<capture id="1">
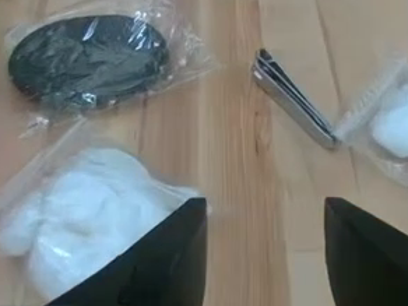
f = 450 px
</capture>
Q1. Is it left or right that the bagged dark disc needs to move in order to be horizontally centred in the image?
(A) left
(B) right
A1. B

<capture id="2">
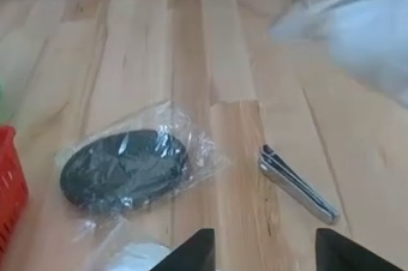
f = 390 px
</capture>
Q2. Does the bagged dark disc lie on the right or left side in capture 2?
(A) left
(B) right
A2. A

